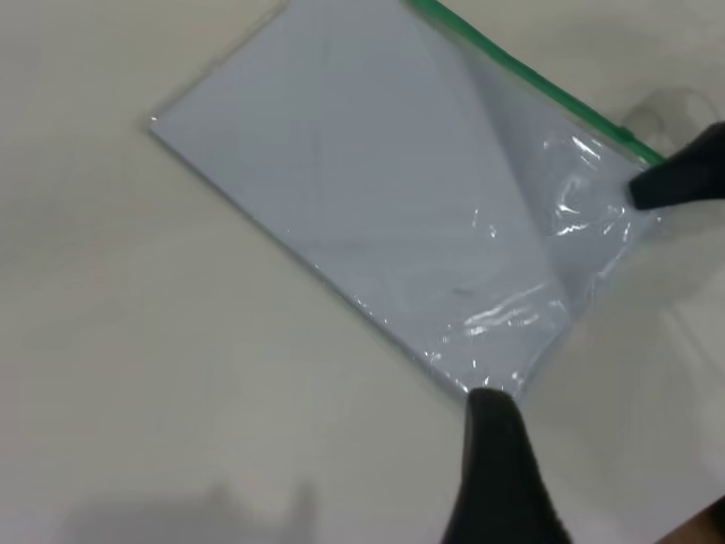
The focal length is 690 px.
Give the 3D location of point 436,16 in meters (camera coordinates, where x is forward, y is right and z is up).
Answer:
(0.535, 0.051, 0.202)

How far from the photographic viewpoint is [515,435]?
0.348 ft

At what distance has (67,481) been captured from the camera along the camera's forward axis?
0.402 m

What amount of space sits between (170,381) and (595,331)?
0.288 m

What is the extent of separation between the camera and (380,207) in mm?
491

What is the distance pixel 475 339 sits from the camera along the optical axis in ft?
1.576

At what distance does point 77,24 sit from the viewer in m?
0.484

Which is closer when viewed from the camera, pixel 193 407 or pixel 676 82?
pixel 193 407

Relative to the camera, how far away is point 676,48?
0.564m

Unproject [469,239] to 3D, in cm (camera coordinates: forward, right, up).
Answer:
(49.6, 7.1, 2.9)

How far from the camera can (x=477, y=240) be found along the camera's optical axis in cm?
49.7

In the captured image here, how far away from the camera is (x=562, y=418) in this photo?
0.470 metres

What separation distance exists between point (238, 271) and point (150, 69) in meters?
0.157

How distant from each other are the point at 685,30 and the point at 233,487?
497 mm

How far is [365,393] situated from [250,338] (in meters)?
0.083

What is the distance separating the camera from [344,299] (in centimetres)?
47.3

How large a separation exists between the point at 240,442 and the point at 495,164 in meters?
0.266

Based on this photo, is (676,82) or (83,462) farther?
(676,82)

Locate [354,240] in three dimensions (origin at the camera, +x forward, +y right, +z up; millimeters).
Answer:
(481, -11, 28)

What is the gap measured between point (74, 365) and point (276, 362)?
0.121m
